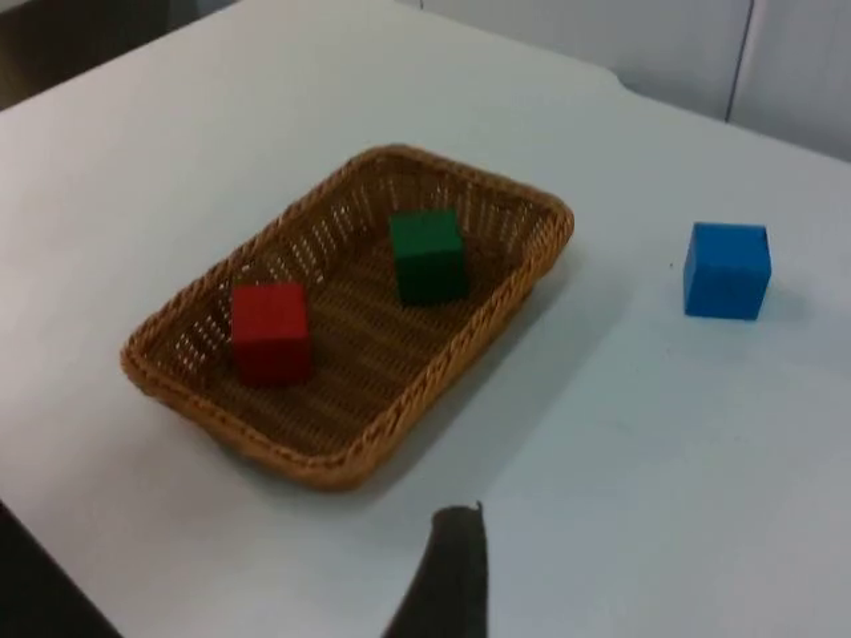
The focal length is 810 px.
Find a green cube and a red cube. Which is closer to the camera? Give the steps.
Green cube: at (427, 239), depth ≈ 57.6 cm
Red cube: at (270, 342), depth ≈ 52.2 cm
Comparison: 52.2 < 57.6
Answer: red cube
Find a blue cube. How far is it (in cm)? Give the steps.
Location: (728, 262)
Edge pixels: (724, 318), (730, 225)
Size in the image = sqrt((730 - 724)^2 + (318 - 225)^2) = 93 px
Physical size ≈ 6.6 cm
Distance = focal length * physical size / size in the image = 810 * 6.6 / 93 = 57.5 cm
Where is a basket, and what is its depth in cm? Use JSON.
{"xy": [386, 358], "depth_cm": 56.9}
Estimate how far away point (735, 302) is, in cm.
57.2
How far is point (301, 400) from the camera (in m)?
0.547
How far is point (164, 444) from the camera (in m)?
0.541
